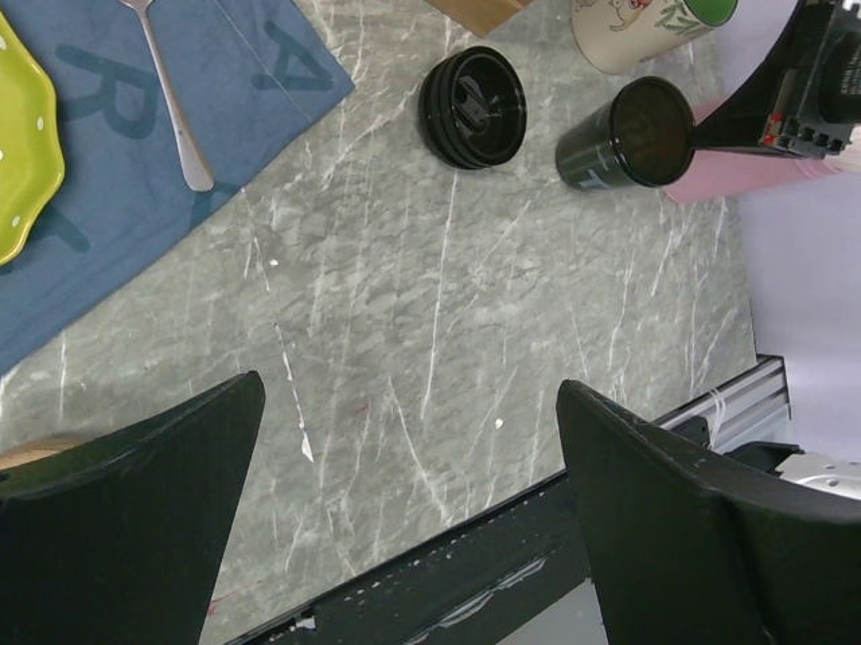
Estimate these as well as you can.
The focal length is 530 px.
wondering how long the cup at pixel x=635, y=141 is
11.3 centimeters
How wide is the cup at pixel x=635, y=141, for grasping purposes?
7.7 centimeters
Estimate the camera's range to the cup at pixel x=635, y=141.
44.1 centimeters
